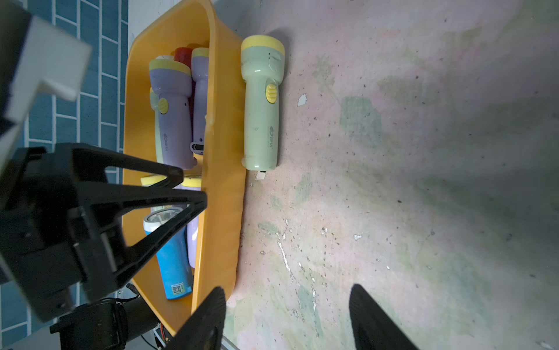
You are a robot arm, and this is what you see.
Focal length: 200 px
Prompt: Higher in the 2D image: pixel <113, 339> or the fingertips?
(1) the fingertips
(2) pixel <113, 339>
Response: 1

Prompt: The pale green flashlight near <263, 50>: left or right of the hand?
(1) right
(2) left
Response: 2

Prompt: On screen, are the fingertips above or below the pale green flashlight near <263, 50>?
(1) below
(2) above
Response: 1

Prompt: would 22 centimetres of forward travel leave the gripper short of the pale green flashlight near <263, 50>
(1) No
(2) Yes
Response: 1

